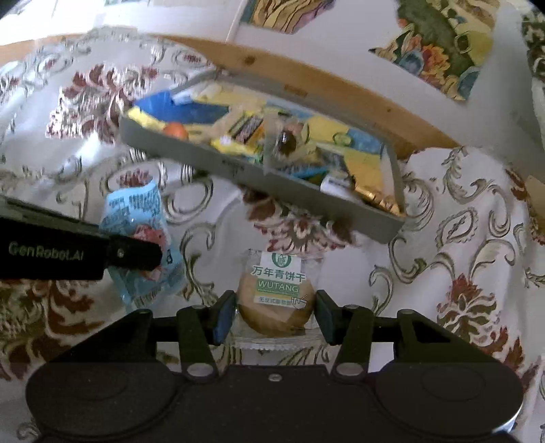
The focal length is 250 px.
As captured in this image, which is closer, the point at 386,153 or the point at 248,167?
the point at 248,167

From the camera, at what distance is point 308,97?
43.3cm

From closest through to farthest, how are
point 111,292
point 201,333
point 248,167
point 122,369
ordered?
point 122,369, point 201,333, point 111,292, point 248,167

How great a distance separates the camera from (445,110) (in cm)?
41.1

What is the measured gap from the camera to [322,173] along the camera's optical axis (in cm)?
24.9

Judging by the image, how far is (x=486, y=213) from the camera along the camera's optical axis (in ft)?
0.692

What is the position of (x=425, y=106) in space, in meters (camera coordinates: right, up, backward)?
(0.320, 0.274, -0.424)

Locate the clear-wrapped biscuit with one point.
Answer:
[277, 296]

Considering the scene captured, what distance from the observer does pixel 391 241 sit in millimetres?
263

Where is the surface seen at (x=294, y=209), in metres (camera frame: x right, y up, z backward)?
(0.019, 0.025, -0.256)

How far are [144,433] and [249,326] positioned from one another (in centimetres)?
10.2

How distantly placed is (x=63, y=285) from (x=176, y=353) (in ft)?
0.392

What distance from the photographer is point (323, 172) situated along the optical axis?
0.250m

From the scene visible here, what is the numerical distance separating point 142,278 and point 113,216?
4.5cm

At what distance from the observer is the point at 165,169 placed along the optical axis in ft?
0.869

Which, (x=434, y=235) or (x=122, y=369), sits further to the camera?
(x=434, y=235)

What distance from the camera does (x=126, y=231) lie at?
13.3 cm

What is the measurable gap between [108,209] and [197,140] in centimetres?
16.7
